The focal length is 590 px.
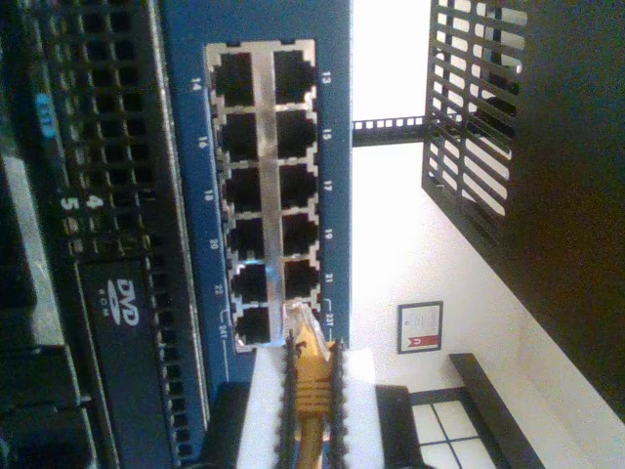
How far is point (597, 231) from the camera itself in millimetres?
314

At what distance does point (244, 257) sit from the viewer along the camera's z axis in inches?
6.41

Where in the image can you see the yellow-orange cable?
(308, 382)

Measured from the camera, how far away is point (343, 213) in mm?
161

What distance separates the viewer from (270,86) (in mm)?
143

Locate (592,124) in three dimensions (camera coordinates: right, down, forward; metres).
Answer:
(0.141, -0.056, 0.310)

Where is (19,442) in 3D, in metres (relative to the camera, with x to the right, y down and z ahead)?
(-0.081, 0.056, 0.160)

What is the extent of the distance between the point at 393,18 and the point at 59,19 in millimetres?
2648

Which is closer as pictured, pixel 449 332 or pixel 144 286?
pixel 144 286

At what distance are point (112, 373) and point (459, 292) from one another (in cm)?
422.4

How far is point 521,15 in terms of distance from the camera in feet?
1.239

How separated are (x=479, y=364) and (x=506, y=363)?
0.230m

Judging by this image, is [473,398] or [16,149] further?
[473,398]

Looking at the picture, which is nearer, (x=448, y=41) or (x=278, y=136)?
(x=278, y=136)

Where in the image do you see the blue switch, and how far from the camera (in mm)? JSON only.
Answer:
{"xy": [338, 118], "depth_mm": 150}

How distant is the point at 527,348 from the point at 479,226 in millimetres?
4274

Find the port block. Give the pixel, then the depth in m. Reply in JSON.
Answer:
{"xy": [265, 195], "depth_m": 0.155}

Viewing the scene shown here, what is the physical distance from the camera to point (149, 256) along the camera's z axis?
5.74 inches

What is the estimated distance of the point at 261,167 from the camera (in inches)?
5.97

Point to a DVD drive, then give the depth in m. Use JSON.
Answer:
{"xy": [121, 293], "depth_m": 0.148}

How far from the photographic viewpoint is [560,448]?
380.3cm
